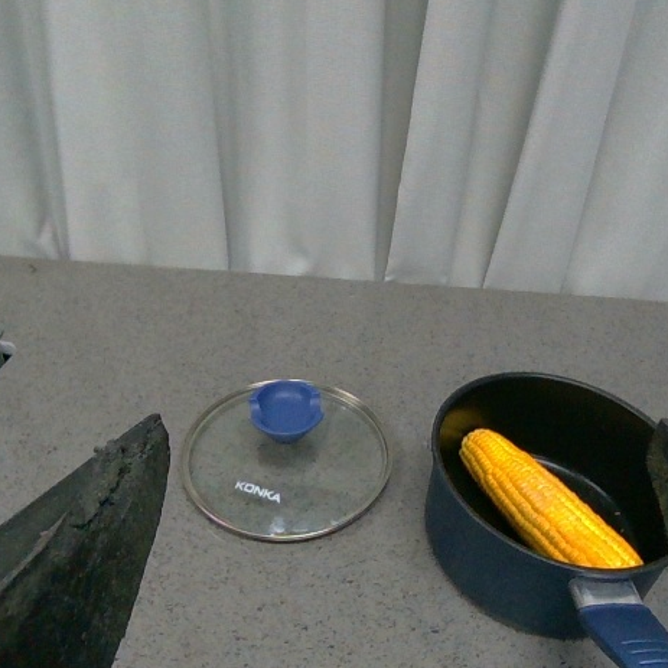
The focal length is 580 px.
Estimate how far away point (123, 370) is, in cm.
55.7
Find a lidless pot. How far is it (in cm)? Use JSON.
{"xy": [590, 437], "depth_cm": 44.4}
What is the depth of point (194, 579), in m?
0.379
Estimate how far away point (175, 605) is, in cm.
36.3
